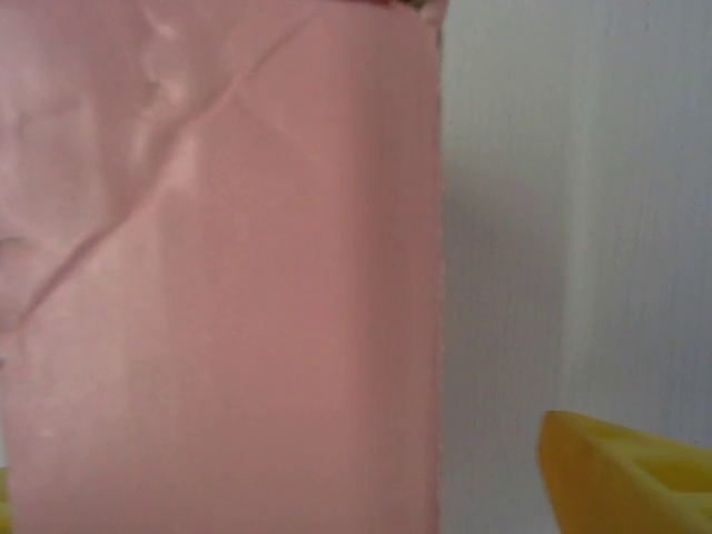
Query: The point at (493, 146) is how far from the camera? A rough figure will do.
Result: around 134 millimeters
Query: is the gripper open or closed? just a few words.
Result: it looks open
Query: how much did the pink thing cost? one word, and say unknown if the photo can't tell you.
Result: unknown
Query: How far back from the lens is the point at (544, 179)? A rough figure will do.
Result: around 136 millimeters
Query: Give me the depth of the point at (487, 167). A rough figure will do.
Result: around 134 millimeters
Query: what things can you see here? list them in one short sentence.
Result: there's a creased pink item, yellow gripper fingers at the edges and a pale white-grey surface behind.
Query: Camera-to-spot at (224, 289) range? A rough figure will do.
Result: around 47 millimeters
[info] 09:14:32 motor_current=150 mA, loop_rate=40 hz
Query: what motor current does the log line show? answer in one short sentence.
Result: the log shows a motor current of 150 mA.
